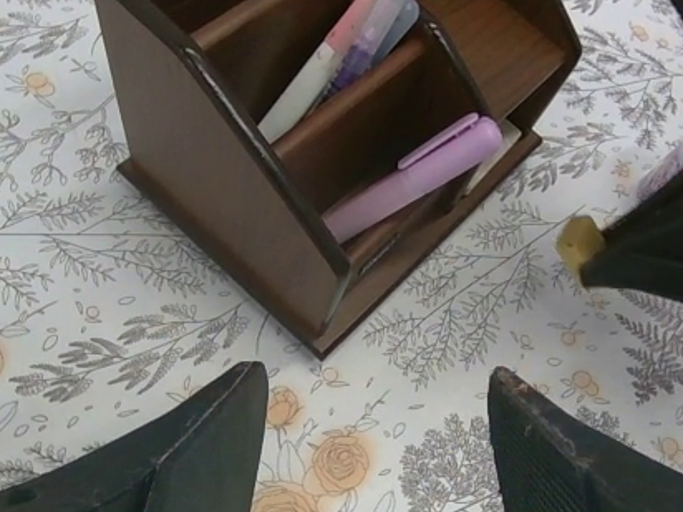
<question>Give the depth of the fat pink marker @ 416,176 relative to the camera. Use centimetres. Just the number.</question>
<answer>28.8</answer>
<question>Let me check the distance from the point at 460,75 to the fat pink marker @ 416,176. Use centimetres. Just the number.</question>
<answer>4.8</answer>
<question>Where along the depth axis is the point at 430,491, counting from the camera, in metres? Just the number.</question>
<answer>0.308</answer>
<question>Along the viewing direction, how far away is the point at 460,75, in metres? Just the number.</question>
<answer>0.288</answer>
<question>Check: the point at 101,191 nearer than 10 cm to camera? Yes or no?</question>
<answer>No</answer>
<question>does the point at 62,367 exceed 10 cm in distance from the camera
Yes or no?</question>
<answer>Yes</answer>
